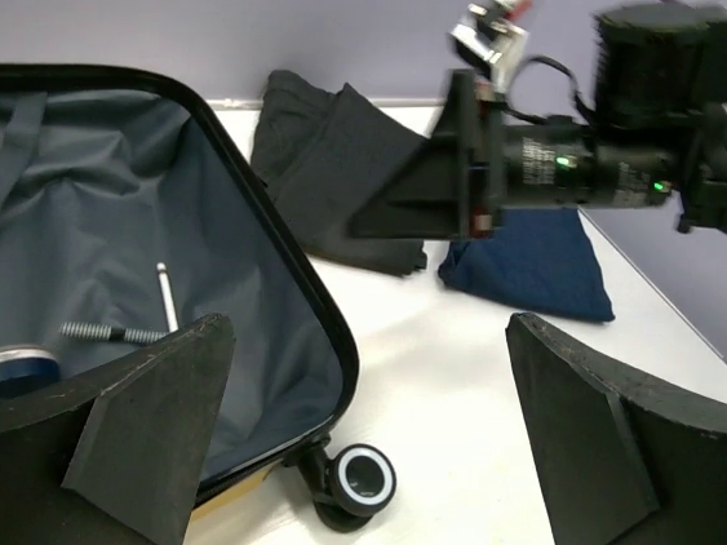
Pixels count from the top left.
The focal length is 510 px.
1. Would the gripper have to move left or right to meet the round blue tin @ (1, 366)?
left
